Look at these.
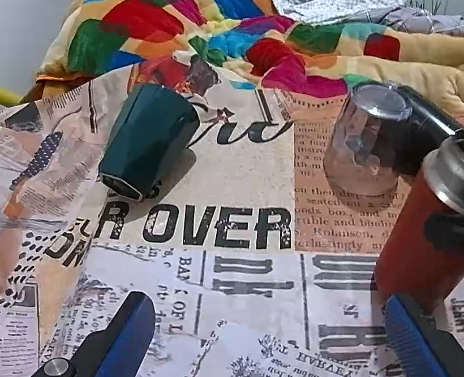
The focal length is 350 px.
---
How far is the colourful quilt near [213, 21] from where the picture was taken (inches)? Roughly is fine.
33 inches.

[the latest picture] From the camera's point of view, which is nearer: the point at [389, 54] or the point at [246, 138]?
The point at [246, 138].

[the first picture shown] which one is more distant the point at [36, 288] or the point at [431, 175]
The point at [36, 288].

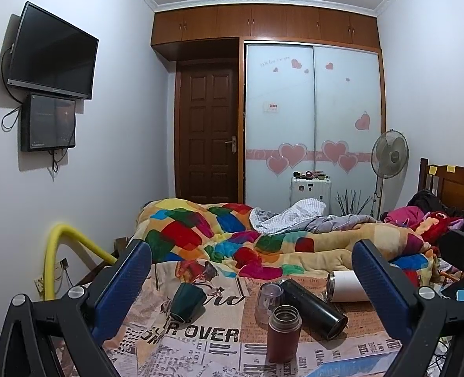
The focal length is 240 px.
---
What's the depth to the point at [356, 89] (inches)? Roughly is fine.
84 inches.

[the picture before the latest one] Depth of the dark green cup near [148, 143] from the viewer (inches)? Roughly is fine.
11 inches.

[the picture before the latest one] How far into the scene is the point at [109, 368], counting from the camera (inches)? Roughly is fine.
3 inches.

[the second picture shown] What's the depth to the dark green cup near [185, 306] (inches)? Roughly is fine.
20 inches.

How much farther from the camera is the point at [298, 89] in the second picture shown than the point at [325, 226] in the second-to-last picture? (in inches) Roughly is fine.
77 inches.

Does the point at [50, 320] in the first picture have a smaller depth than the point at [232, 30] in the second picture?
Yes.

